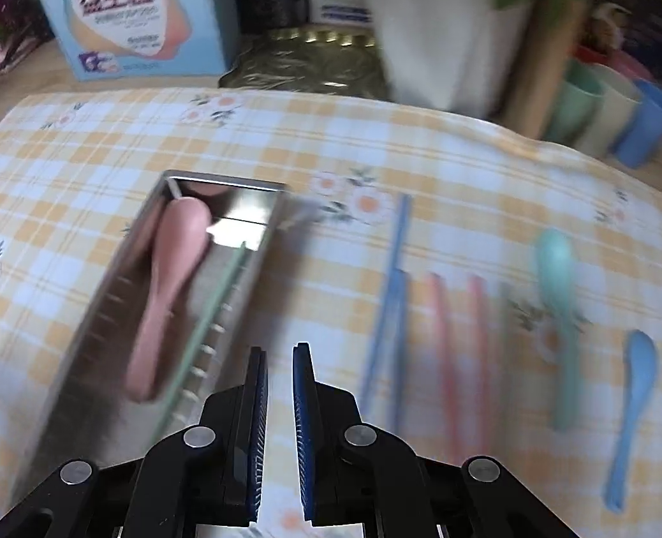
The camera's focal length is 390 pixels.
Operator: Calculate the distance from the point at column 456, row 276 to the point at column 236, row 343. Measure in cm.
Robot: 16.0
Operator: Which has the larger depth value, the point at column 257, row 21 or the point at column 67, row 320?
Robot: point at column 257, row 21
Operator: Taking depth into account, what's the distance between the point at column 257, row 21 and the point at column 9, row 108? Measure in cm.
Robot: 45.6
Operator: How far is the point at column 159, row 164 from where the picture was taken? Measure in cm.
Robot: 33.1
